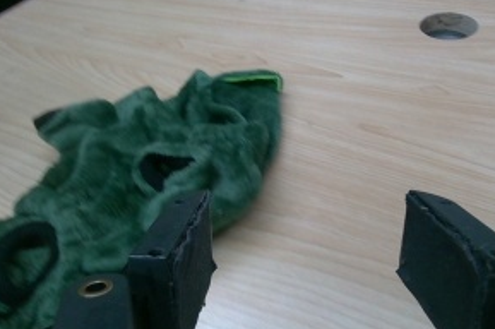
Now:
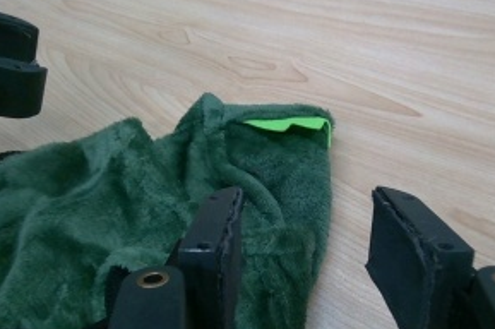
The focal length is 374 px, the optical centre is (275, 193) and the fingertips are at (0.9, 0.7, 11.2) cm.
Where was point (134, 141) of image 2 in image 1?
[150, 98]
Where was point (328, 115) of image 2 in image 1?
[278, 75]
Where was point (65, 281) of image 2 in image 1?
[113, 170]
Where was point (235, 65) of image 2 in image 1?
[216, 58]
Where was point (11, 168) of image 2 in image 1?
[72, 110]
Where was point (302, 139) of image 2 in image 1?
[262, 87]
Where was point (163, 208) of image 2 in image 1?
[172, 131]
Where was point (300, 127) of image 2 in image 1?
[260, 79]
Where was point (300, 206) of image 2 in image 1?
[260, 119]
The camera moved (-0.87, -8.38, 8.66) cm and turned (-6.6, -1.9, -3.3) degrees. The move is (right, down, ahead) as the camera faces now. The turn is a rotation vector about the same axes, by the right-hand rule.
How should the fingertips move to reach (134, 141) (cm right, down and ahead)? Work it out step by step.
Match in image 1: (150, 98)
Lens distortion: small
With the camera's turn undone = (150, 98) rotated by (6.6, 1.9, 3.3) degrees = (166, 45)
Disparity in y = 45 - 141 = -96 px
Pixels from centre = 45 - 193 = -148 px
Depth = (focal length × move down - pixels from centre × move ahead) / disparity = (374 × (-8.38) - (-148) × 8.66) / (-96) = (-3134.12 - (-1281.68)) / (-96) = -1852.44 / (-96) = 19.3 cm
Right of the camera = (x - centre x) × depth / focal length = (134 - 275) × 19.3 / 374 = -7.3 cm
Down from the camera = (y - centre y) × depth / focal length = (141 - 193) × 19.3 / 374 = -2.7 cm
Offset = (right, down, depth) - fingertips = (-7.3, -2.7, 19.3) - (0.9, 0.7, 11.2) = (-8.2, -3.4, 8.1) cm
Would the fingertips close on that exact spot? no
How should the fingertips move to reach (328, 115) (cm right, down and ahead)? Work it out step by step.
Match in image 1: (278, 75)
Lens distortion: small
With the camera's turn undone = (278, 75) rotated by (6.6, 1.9, 3.3) degrees = (299, 26)
Disparity in y = 26 - 115 = -89 px
Pixels from centre = 26 - 193 = -167 px
Depth = (focal length × move down - pixels from centre × move ahead) / disparity = (374 × (-8.38) - (-167) × 8.66) / (-89) = (-3134.12 - (-1446.22)) / (-89) = -1687.9 / (-89) = 19.0 cm
Right of the camera = (x - centre x) × depth / focal length = (328 - 275) × 19.0 / 374 = 2.7 cm
Down from the camera = (y - centre y) × depth / focal length = (115 - 193) × 19.0 / 374 = -4.0 cm
Offset = (right, down, depth) - fingertips = (2.7, -4.0, 19.0) - (0.9, 0.7, 11.2) = (1.8, -4.7, 7.8) cm
Would the fingertips close on that exact spot? no
